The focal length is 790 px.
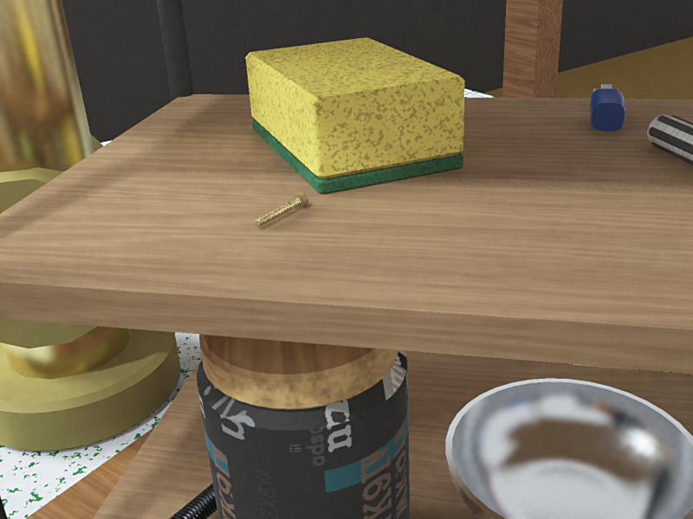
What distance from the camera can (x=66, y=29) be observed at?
423mm

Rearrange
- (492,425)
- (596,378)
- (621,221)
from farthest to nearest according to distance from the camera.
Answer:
(596,378) > (492,425) > (621,221)

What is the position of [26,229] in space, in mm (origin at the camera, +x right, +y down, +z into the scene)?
(-120, -11, 297)

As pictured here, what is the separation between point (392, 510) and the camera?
317 mm

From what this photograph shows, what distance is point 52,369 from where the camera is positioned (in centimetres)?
46.8

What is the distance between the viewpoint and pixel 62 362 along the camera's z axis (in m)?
0.468

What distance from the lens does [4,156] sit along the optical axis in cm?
41.0

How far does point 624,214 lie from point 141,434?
0.318m

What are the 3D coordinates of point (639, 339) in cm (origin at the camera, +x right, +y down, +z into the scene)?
(8.1, 2.2, 21.8)

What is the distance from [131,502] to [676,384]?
317 mm

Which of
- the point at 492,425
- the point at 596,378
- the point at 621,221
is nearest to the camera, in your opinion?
the point at 621,221

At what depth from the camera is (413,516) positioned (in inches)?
15.17

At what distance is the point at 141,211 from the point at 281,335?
0.318 ft

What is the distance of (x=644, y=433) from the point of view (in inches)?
15.77

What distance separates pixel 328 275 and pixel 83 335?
26.5 centimetres

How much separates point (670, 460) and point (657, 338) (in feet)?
0.649

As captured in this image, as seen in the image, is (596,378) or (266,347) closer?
(266,347)

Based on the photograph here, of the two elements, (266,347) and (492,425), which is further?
(492,425)

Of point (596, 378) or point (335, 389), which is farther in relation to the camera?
point (596, 378)

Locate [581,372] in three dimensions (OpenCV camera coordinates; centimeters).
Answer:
(14.4, 6.9, 48.6)

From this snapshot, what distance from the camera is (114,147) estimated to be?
1.256 ft

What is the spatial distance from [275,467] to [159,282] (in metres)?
0.083

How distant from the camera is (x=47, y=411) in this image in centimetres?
44.9
